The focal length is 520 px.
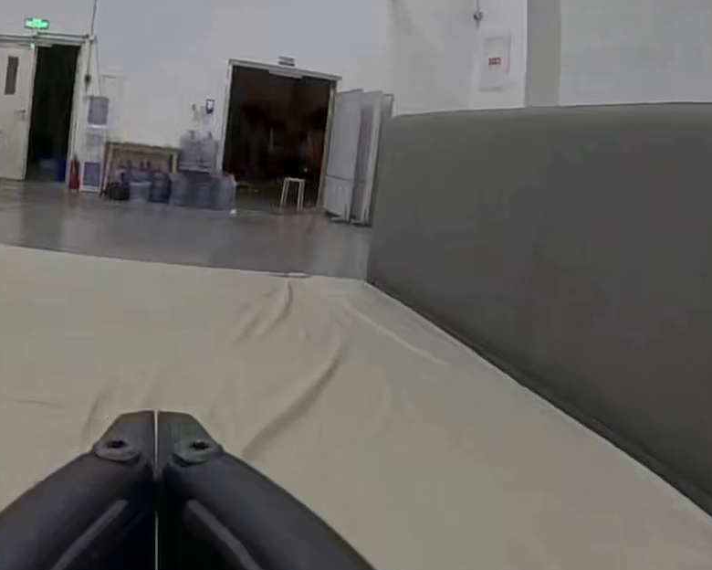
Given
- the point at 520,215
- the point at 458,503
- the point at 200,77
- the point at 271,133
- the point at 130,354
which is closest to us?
the point at 458,503

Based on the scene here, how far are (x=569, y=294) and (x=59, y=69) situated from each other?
23.341ft

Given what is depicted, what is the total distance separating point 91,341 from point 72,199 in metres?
5.51

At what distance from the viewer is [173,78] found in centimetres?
632.4

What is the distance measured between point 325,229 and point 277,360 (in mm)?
5604

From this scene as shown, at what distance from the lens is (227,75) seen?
664.2 cm

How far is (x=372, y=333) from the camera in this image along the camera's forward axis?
1.14m

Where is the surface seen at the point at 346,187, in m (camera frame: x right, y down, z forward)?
(-0.107, -1.287, 6.978)

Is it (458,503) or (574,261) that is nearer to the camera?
(458,503)

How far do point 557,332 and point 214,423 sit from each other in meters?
0.60

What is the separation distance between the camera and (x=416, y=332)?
1199mm

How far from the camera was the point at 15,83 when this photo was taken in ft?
17.89

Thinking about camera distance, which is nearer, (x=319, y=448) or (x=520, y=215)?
(x=319, y=448)

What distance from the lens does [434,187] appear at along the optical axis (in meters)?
1.29

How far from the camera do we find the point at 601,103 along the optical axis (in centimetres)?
695.8

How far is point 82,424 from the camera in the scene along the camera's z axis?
0.56 m

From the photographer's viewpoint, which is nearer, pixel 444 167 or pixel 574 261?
pixel 574 261

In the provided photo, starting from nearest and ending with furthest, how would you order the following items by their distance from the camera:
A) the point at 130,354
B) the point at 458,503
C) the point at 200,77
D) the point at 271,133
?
the point at 458,503
the point at 130,354
the point at 200,77
the point at 271,133

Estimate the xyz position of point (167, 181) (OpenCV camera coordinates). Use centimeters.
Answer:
(-232.8, -128.7, 608.1)

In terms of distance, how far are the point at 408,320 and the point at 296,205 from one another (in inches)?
273.64

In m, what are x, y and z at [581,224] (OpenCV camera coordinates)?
(0.395, -0.085, 0.865)

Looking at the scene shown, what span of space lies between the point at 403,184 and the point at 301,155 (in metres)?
6.72

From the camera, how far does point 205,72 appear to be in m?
6.50
